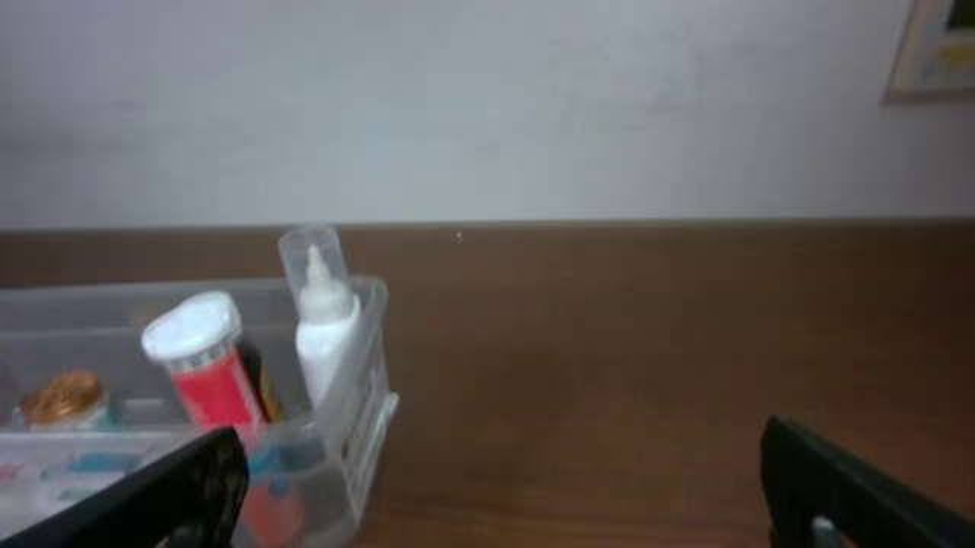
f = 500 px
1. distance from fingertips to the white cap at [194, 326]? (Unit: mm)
~229 mm.
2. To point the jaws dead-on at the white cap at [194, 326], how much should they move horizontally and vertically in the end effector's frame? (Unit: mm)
Left 156 mm and down 65 mm.
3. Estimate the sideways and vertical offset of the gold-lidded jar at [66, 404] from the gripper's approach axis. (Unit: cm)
Left 26.1 cm and down 13.0 cm.
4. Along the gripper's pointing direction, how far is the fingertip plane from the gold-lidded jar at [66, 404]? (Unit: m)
~0.170 m.
